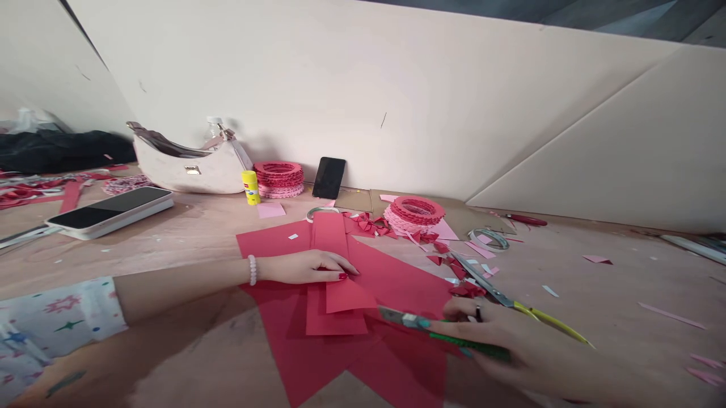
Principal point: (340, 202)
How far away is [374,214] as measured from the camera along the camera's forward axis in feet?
1.604

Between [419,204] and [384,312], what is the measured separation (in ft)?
1.135

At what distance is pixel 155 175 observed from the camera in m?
0.433

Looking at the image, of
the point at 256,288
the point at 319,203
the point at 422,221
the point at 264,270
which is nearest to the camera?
the point at 264,270

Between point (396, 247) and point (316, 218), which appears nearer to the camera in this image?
point (396, 247)

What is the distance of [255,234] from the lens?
0.362 metres

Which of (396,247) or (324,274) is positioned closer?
(324,274)

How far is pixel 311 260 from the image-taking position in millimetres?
258

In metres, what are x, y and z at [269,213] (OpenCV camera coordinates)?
(-0.172, 0.036, 0.431)

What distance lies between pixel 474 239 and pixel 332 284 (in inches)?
15.37

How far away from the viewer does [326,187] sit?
0.529 m

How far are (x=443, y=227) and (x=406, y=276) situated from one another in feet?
0.763

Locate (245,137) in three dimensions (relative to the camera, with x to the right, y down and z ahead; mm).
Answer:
(-271, -245, 507)

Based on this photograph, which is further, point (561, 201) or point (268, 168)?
point (561, 201)

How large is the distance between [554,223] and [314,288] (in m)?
0.850

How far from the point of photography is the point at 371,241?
38.9 centimetres

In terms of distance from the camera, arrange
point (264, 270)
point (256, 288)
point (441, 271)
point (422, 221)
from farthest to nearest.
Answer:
point (422, 221) > point (441, 271) > point (256, 288) > point (264, 270)

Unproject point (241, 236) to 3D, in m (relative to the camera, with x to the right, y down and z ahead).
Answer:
(-0.196, 0.091, 0.351)

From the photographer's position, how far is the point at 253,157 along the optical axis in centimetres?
55.7

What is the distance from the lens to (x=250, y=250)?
0.326m

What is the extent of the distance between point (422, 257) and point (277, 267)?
0.931 feet

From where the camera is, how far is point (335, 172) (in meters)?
0.525

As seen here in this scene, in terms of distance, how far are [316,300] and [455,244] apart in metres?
0.357
